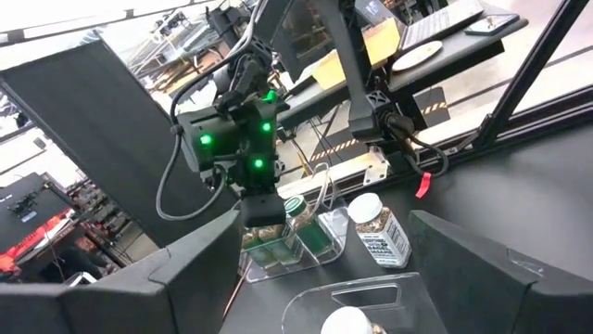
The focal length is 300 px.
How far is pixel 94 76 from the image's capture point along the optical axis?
1.462m

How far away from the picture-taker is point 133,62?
3.979m

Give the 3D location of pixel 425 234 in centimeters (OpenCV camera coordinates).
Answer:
(3.9, 2.0, 9.3)

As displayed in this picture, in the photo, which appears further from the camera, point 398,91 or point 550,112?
point 398,91

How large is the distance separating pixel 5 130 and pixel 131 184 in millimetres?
2986

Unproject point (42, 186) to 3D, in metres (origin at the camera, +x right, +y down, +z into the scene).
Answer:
(-2.094, 0.141, 2.417)

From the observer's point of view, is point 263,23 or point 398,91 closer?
point 263,23

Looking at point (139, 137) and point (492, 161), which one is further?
point (139, 137)

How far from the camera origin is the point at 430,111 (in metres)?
2.263

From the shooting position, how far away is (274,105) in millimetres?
413

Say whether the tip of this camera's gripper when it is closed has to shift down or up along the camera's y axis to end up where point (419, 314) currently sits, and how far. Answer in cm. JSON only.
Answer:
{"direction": "down", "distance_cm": 12.1}

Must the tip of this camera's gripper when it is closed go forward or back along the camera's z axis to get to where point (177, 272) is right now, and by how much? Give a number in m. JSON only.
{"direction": "back", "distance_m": 0.047}

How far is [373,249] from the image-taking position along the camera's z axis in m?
0.411

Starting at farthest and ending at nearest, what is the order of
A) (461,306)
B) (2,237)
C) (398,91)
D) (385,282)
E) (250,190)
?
1. (2,237)
2. (398,91)
3. (250,190)
4. (385,282)
5. (461,306)

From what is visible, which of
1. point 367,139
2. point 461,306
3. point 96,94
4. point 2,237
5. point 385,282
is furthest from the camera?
point 2,237

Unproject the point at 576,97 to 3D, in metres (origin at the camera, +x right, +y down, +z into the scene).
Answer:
(0.436, -0.113, 0.467)

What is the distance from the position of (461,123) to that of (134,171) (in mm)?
1496

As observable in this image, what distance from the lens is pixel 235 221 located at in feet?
0.319

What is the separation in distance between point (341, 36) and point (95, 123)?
1.406m

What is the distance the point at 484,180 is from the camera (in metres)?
0.458

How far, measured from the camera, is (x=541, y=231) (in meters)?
0.344

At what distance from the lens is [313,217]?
0.503 metres

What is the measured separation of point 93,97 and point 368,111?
1.472m

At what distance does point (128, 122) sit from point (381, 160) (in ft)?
4.607

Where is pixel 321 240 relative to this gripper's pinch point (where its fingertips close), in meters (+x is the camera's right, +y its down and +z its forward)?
(0.029, 0.103, 0.409)

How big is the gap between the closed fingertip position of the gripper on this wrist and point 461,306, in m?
0.049

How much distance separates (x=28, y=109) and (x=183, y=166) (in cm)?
71.0
